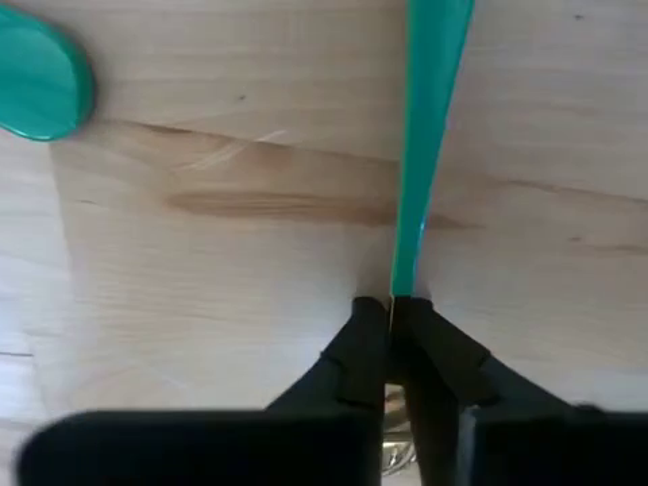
* **pixel column 647, row 249 camera distance (centimeters):** 10.1
* **farther target (pixel column 23, row 301, pixel column 309, row 169):** pixel column 23, row 301
* **pixel column 388, row 269 distance from pixel column 309, row 169 (centimeters):** 3.2
* **lens-to-pixel column 388, row 269 distance (centimeters):** 11.2
* **pixel column 0, row 189 range from camera (centimeters):** 11.3
* **depth to pixel column 168, row 246 (centimeters):** 11.6
* **range to pixel column 307, row 146 (centimeters):** 9.8
